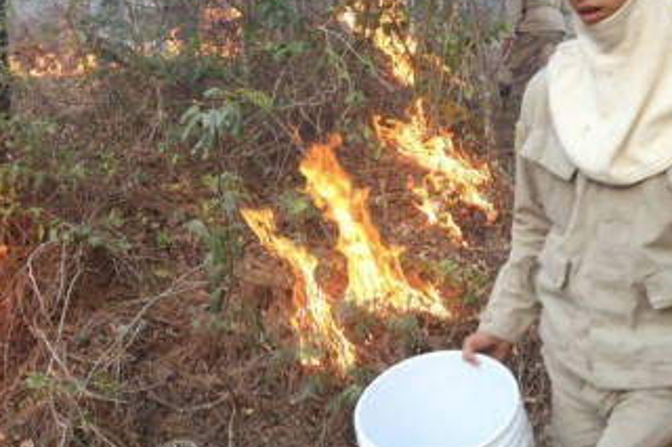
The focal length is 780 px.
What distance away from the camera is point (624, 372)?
2053 millimetres

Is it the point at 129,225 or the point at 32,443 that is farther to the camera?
the point at 129,225

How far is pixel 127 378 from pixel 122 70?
3311mm

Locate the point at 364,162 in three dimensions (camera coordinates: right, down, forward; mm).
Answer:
(218, -478, 6062)

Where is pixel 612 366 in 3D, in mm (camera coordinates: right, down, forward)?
(717, 369, 2073)

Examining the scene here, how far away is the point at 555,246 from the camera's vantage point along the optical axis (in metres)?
2.21

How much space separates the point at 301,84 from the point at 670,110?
4.64 m

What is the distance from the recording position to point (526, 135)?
2343mm

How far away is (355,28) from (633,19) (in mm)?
4462

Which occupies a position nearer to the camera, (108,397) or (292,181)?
(108,397)

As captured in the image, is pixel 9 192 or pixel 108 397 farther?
pixel 9 192

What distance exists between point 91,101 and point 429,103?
2756 millimetres

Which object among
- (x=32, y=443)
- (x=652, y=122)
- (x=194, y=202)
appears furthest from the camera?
(x=194, y=202)

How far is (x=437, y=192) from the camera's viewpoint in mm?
5561

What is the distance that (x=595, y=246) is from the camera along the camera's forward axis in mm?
2076

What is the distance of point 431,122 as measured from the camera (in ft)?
19.8

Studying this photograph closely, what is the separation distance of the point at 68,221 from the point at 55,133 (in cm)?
116

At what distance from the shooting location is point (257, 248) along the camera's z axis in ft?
16.3

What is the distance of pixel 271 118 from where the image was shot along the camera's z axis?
6214 millimetres

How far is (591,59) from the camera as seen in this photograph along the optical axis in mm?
2035

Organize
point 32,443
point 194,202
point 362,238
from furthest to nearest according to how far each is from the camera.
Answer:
1. point 194,202
2. point 362,238
3. point 32,443

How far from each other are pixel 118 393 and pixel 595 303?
99.1 inches

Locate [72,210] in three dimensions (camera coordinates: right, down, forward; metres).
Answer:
(-1.70, -0.08, 4.98)
